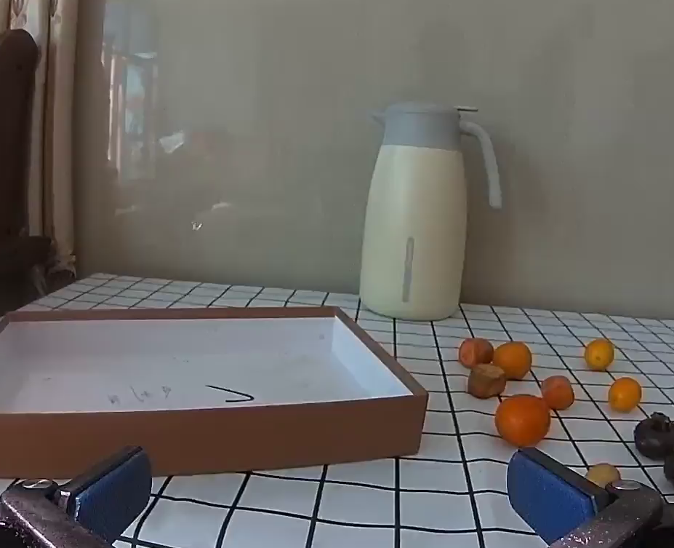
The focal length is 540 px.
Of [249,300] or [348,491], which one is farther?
[249,300]

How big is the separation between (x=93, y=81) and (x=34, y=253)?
0.299m

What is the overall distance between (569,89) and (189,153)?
586 millimetres

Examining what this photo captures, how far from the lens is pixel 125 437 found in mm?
298

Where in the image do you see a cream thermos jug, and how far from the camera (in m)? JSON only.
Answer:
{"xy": [414, 215], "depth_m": 0.651}

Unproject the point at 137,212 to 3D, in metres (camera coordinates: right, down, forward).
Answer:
(-0.321, -0.103, 0.834)

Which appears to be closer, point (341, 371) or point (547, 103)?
point (341, 371)

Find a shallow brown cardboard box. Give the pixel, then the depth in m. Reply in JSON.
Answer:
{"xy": [179, 444], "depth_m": 0.311}

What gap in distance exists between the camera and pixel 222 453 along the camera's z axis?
320 millimetres

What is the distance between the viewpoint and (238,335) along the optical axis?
520 mm

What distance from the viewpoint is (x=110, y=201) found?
835 millimetres

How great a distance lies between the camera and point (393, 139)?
2.173 feet

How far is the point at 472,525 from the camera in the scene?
28.2 cm

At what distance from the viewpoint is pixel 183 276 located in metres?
0.844

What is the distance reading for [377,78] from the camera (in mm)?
761

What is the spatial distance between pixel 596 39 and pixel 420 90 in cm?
29.4

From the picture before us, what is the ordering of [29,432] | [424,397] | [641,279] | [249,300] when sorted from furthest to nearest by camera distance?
[641,279]
[249,300]
[424,397]
[29,432]

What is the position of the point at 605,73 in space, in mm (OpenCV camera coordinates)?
(407, -314, 720)

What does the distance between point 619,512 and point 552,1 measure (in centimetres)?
82.8
